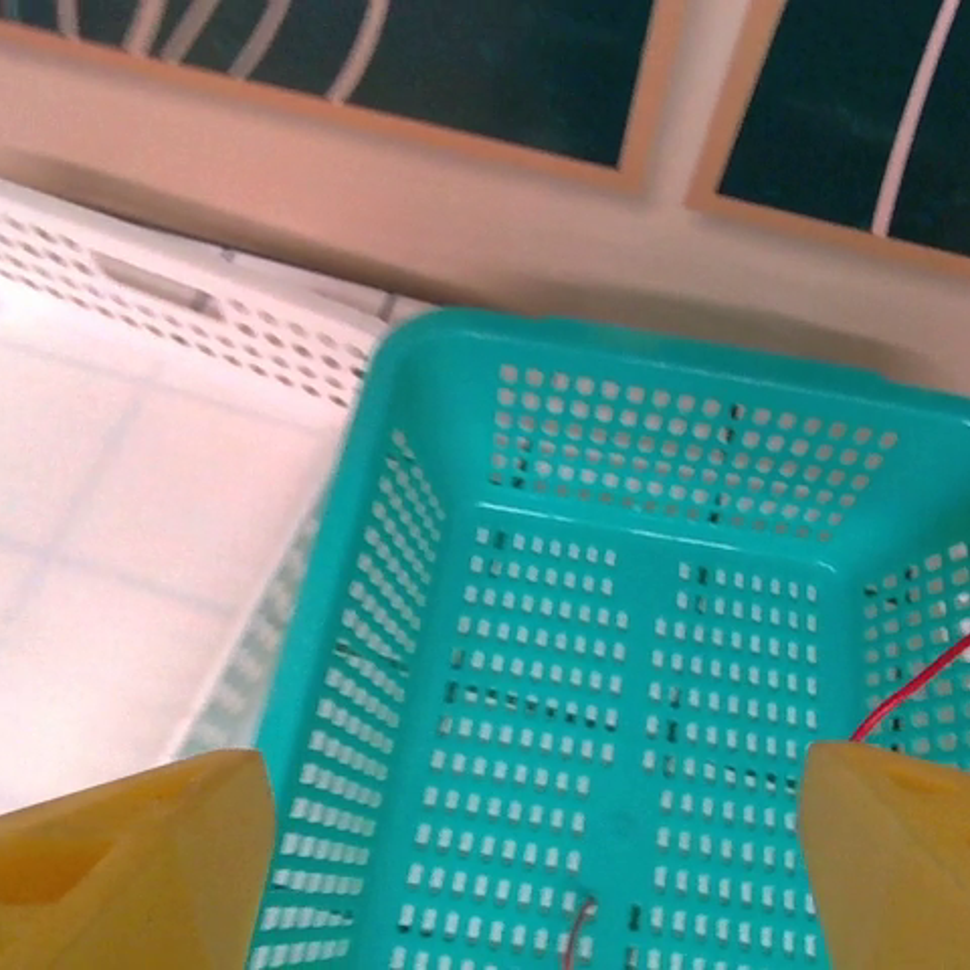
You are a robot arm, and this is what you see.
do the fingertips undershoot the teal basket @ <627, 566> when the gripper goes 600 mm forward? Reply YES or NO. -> NO
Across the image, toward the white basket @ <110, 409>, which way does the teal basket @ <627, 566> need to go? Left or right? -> left
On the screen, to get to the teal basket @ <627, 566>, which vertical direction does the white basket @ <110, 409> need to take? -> down
